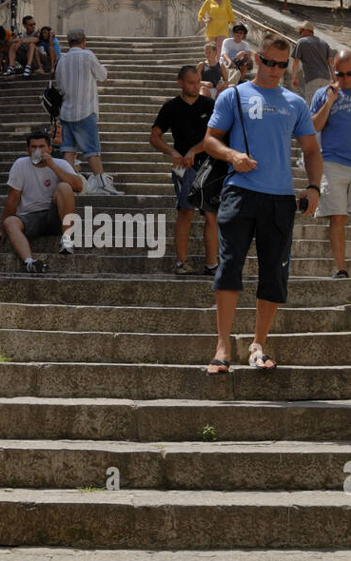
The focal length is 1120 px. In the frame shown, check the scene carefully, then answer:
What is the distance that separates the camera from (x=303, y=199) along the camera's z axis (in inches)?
267

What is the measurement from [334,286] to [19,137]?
702cm

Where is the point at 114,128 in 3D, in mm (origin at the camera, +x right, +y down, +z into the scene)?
(-746, -1859, 13739)

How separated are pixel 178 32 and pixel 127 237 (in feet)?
77.0

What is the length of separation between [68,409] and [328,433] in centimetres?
136

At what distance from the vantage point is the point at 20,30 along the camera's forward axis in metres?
29.1

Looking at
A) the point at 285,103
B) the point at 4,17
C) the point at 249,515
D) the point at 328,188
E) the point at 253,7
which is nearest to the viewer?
the point at 249,515

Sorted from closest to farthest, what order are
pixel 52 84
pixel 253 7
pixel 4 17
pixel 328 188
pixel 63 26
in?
pixel 328 188
pixel 52 84
pixel 253 7
pixel 4 17
pixel 63 26

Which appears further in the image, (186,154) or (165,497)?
(186,154)

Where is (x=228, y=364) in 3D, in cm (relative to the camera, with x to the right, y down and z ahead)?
(30, 48, 646)

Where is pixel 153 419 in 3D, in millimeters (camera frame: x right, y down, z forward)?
(-115, 724, 5849)

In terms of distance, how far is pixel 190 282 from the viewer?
7897 mm

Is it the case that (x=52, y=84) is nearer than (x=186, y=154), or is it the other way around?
(x=186, y=154)

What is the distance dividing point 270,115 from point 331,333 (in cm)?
155

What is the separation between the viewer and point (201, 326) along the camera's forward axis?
7243mm

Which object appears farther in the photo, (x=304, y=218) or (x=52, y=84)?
(x=52, y=84)

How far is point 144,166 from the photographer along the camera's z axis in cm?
1229

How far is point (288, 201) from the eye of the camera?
643 centimetres

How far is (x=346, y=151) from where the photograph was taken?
8.51 m

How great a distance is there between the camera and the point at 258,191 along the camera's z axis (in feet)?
20.8

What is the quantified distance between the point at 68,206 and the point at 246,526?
466cm

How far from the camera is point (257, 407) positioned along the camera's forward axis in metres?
5.94

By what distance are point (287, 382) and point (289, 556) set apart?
1.68 metres
